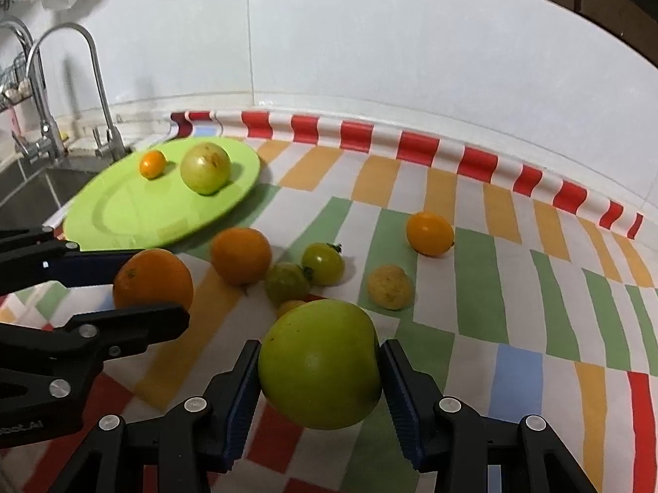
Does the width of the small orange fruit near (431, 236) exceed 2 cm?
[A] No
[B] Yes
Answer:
B
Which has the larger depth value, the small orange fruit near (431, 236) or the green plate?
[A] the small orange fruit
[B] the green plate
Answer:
B
